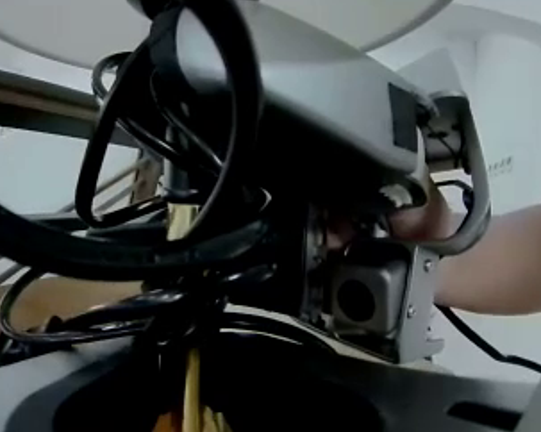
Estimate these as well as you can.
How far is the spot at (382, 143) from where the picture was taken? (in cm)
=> Approximately 7.4 cm
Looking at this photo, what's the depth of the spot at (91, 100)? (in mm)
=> Approximately 344 mm
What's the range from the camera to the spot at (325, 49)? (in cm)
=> Approximately 6.4 cm
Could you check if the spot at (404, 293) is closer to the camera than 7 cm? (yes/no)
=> No
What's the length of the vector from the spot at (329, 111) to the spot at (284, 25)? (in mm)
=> Approximately 23 mm
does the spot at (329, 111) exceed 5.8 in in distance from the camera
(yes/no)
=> No
